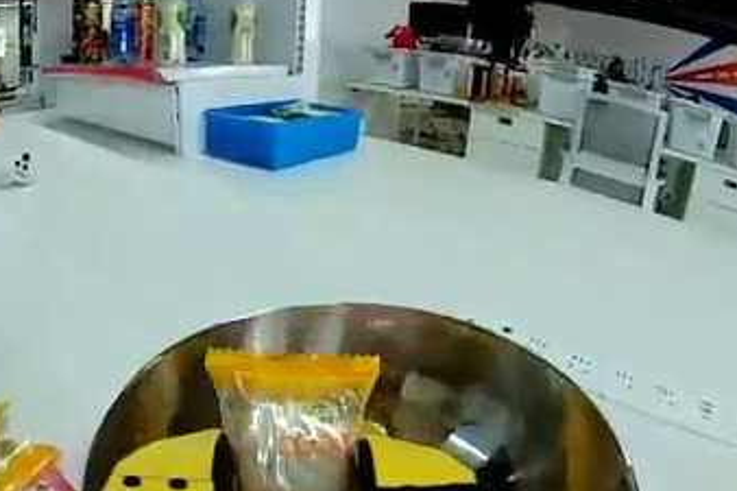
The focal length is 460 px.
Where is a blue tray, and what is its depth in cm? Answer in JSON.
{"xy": [278, 132], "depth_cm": 76.9}
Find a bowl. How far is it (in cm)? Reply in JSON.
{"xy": [546, 433], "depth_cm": 15.8}
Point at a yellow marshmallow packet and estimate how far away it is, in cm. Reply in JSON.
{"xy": [291, 420], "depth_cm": 10.5}
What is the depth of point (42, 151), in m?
0.892
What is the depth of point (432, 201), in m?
0.681
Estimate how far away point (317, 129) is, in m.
0.847
